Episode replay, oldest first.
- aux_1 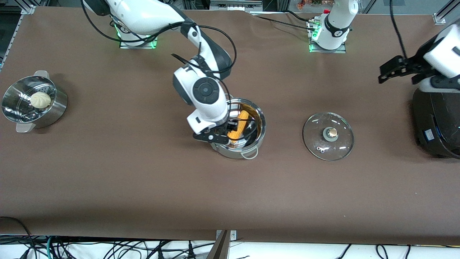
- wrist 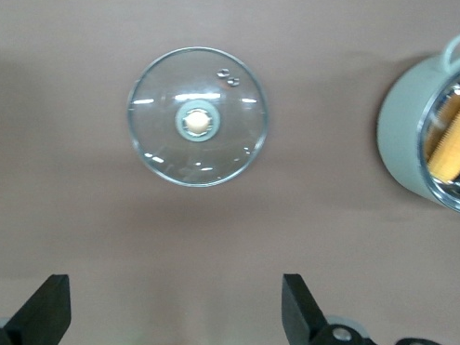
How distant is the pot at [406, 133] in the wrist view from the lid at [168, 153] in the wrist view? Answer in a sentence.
The direct distance between the lid at [168, 153] in the wrist view and the pot at [406, 133] in the wrist view works out to 376 mm.

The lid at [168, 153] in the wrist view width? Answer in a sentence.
The lid at [168, 153] in the wrist view measures 241 mm across.

